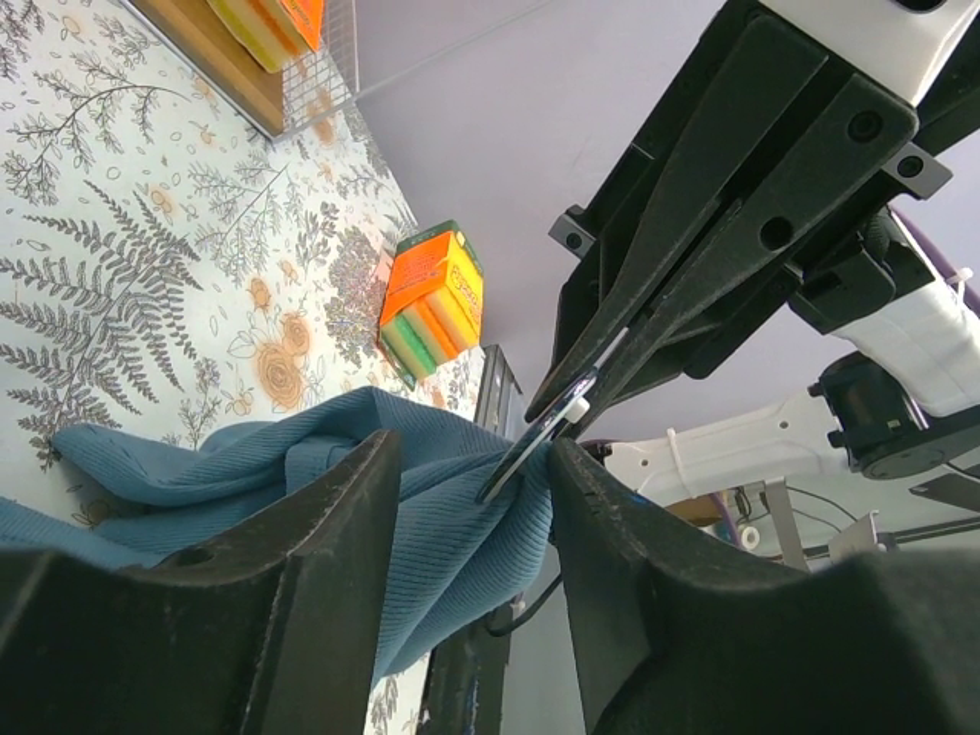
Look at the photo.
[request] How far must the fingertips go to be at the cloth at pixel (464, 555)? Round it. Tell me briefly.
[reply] The separation between the fingertips and the cloth at pixel (464, 555) measures 3 centimeters.
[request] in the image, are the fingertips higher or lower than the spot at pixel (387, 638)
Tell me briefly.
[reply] In the image, the fingertips appear higher than the spot at pixel (387, 638).
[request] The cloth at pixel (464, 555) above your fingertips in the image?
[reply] No.
